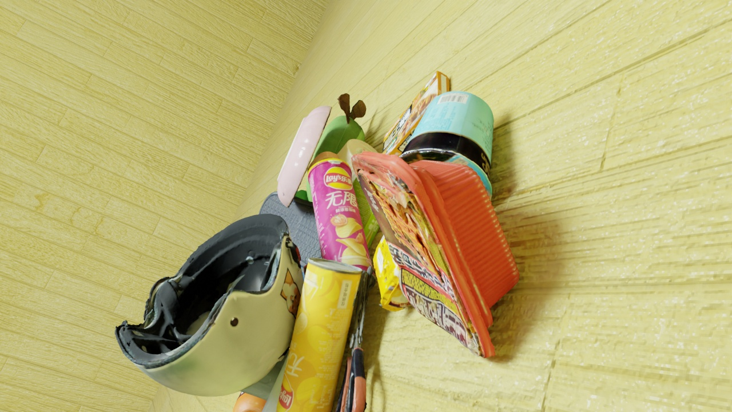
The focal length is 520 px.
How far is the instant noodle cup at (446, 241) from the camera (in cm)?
47.5
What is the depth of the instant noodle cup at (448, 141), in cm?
57.8
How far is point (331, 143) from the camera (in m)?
1.008
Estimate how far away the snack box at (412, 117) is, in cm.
82.5
